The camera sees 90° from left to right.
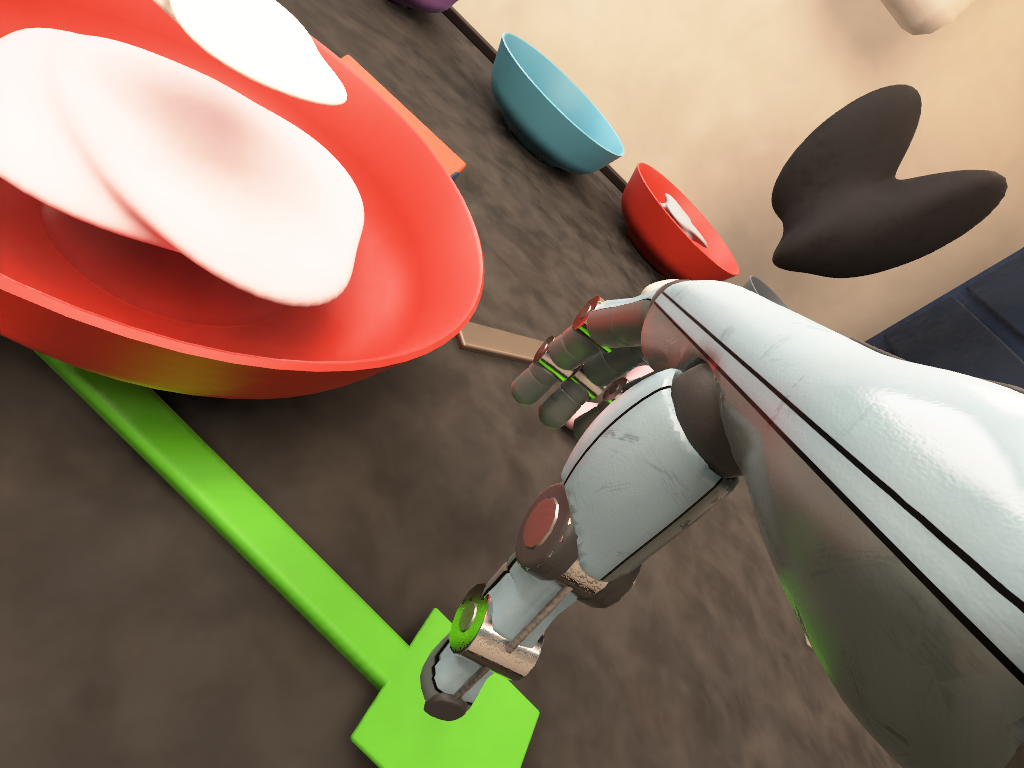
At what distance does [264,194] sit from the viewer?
0.25m

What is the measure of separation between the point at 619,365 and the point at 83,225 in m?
0.28

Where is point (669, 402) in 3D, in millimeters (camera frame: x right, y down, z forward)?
(32, 4, 104)

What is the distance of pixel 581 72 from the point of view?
2082 millimetres

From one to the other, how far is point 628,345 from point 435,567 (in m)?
0.17

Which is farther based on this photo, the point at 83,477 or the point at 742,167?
the point at 742,167

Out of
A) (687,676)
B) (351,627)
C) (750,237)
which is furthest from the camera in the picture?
(750,237)

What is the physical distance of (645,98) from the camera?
2.08 meters

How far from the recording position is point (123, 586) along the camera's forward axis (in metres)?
0.19

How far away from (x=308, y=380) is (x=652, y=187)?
0.92 meters

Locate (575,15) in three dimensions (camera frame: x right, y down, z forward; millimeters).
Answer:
(245, -1424, 1982)

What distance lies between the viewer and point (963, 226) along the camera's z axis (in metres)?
1.43

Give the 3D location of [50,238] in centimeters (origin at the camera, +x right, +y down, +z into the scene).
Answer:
(-22.0, -6.9, 24.5)

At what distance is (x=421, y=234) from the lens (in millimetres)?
364

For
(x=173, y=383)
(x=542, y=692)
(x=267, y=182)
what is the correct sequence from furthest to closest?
(x=542, y=692) > (x=267, y=182) > (x=173, y=383)

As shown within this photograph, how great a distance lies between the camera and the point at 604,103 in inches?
83.61

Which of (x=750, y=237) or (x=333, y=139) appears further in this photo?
(x=750, y=237)

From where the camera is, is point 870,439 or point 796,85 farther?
point 796,85

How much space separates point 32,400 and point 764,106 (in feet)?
7.89

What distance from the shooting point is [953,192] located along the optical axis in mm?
1325

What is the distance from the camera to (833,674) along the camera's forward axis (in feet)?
0.21

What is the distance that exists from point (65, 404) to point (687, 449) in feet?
0.82

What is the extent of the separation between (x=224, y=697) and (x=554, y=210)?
0.69 metres
